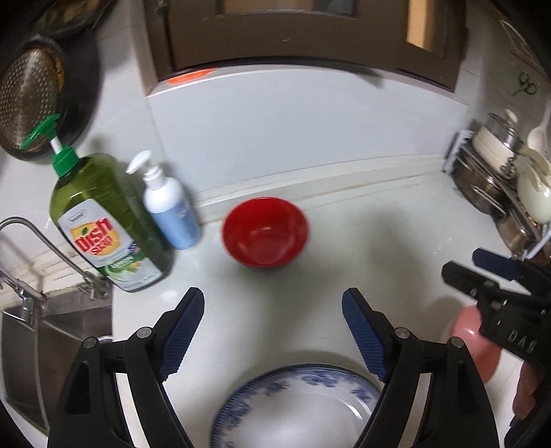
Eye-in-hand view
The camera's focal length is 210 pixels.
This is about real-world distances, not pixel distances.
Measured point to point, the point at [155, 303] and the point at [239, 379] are 16.8cm apart.
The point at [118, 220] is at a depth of 18.8cm.
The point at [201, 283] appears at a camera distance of 29.8cm.
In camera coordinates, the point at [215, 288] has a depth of 29.3cm.
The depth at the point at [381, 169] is 40.1cm.
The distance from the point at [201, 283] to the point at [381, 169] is 41.5cm.
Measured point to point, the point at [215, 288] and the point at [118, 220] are 16.5cm apart.
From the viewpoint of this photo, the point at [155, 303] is 27.6cm away.
